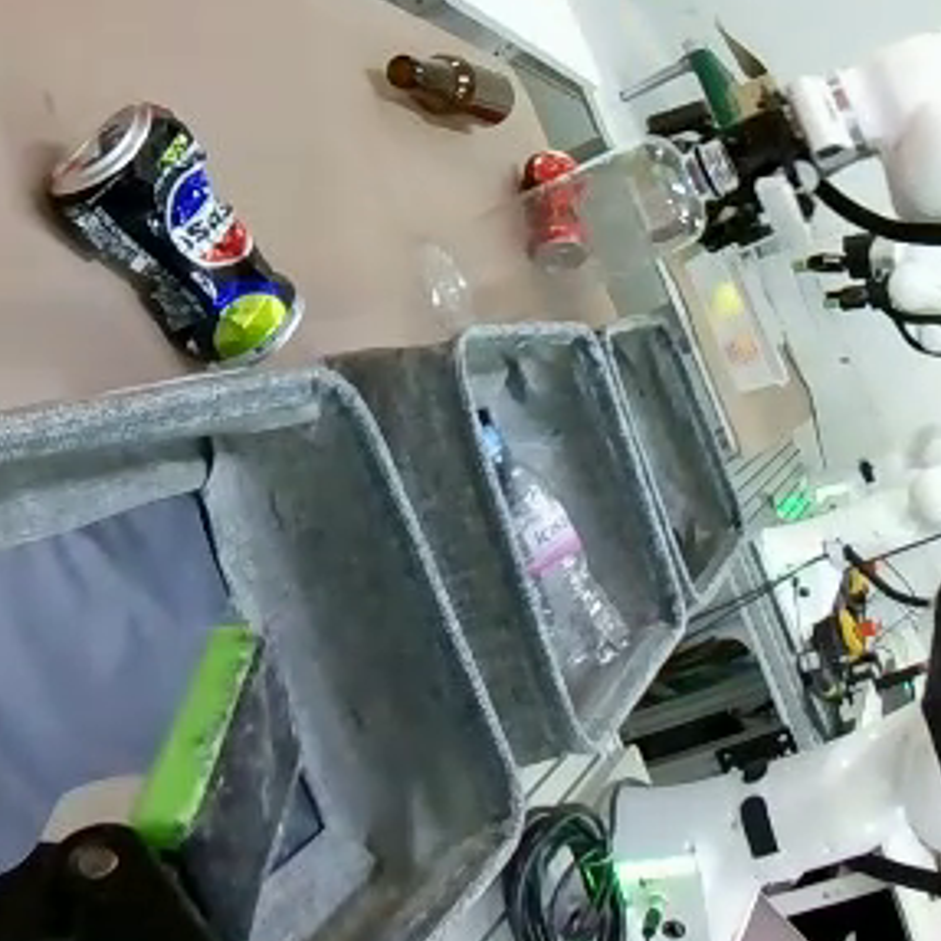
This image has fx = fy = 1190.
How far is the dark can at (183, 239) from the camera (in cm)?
55.0
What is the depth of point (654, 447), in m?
1.115
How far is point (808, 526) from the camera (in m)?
2.224
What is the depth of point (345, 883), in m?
0.478
